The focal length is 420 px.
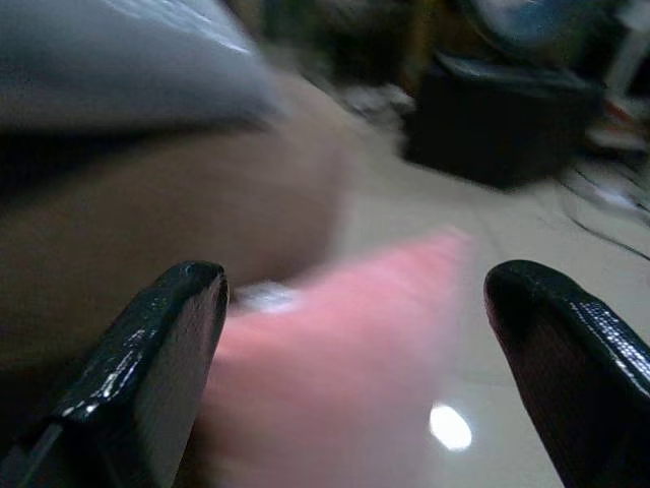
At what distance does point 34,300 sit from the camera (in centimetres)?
26.2

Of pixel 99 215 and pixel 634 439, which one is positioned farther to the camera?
pixel 99 215

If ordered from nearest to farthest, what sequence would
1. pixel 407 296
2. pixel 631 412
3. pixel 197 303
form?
pixel 631 412 < pixel 197 303 < pixel 407 296

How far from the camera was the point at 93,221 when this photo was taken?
29.9 centimetres

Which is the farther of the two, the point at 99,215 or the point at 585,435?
the point at 99,215

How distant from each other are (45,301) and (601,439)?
11.75 inches

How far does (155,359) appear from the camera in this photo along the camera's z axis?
64 mm

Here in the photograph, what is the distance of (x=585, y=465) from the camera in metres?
0.069

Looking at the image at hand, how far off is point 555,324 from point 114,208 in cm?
31.2

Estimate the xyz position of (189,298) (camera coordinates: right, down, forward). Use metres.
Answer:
(-0.026, 0.010, 0.079)

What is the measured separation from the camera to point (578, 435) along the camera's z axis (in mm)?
70

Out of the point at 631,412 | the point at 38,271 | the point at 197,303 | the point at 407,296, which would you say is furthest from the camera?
the point at 407,296

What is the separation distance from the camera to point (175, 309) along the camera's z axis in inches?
2.87

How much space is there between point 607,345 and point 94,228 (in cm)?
31.3

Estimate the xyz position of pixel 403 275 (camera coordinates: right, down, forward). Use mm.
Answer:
(66, 27, 363)

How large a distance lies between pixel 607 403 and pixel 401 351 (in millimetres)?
285

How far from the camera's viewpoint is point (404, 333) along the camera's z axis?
34.3 cm

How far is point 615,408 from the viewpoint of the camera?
0.202 ft

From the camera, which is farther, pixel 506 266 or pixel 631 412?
pixel 506 266

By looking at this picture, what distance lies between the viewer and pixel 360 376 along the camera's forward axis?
1.044ft

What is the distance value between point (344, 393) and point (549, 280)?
10.04 inches

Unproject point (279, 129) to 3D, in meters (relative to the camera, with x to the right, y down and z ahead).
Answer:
(-0.055, -0.131, 0.477)

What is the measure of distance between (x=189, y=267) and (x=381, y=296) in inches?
10.42
